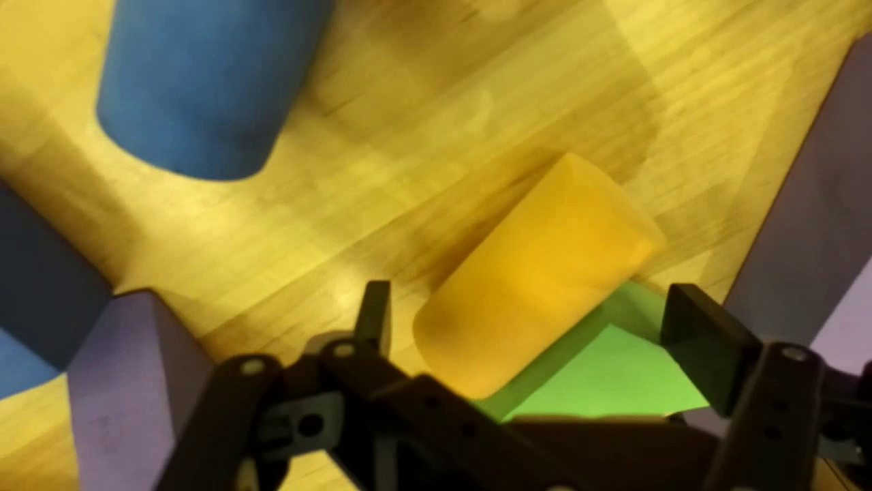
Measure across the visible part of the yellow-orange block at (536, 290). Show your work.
True size ≈ 3.7 cm
Opposite edges: (485, 238), (571, 326)
Size in the image = √((571 - 485)² + (326 - 238)²) = 123 px
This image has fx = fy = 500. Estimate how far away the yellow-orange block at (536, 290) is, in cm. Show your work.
Distance = focal length × true size / size in the image = 500 × 3.7 / 123 = 15.0 cm
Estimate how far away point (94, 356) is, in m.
0.173
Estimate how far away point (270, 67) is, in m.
0.107
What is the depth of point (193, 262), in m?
0.174
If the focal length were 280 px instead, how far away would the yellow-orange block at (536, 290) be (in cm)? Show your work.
Distance = focal length × true size / size in the image = 280 × 3.7 / 123 = 8.4 cm
